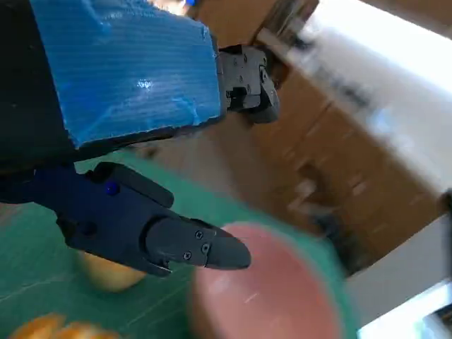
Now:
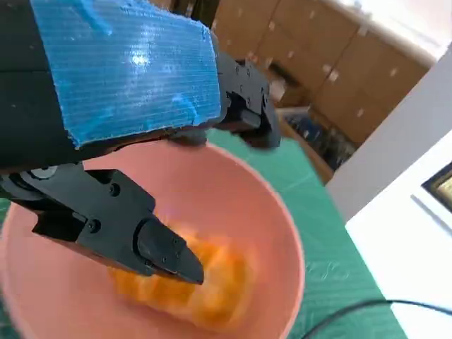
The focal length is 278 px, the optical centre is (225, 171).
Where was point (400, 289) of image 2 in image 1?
out of view
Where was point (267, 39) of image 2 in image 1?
[305, 142]
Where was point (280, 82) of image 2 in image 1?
[309, 181]
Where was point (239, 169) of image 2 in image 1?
[304, 265]
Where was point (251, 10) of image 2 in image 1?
[296, 116]
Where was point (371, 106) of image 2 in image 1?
[392, 223]
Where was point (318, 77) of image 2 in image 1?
[345, 185]
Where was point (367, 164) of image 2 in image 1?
[383, 279]
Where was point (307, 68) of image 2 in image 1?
[337, 175]
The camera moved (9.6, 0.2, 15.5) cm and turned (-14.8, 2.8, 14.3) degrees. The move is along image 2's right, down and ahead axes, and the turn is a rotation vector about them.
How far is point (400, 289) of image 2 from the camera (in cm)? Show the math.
Match in image 1: out of view, so can't triangulate
Depth by eye ≈ 87.3 cm
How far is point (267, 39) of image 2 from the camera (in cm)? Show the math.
Match in image 1: (305, 142)
Lens distortion: small
With the camera's turn undone = (305, 142) rotated by (14.8, -2.8, -14.3) degrees = (276, 48)
Shift in x = 276 - 267 = 9 px, too small to triangulate
Depth by eye ≈ 191.2 cm
